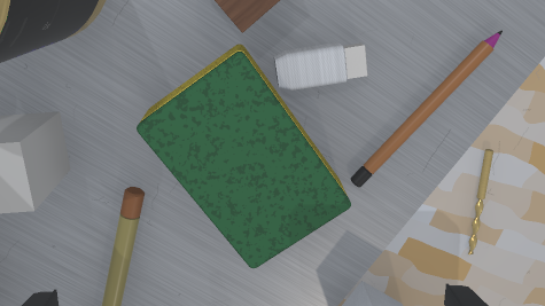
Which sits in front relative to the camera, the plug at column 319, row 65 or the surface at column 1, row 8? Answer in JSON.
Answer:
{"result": "surface at column 1, row 8"}
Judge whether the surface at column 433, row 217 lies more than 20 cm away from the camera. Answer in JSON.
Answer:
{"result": true}
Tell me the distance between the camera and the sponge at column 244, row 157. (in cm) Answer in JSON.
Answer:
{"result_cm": 23.5}
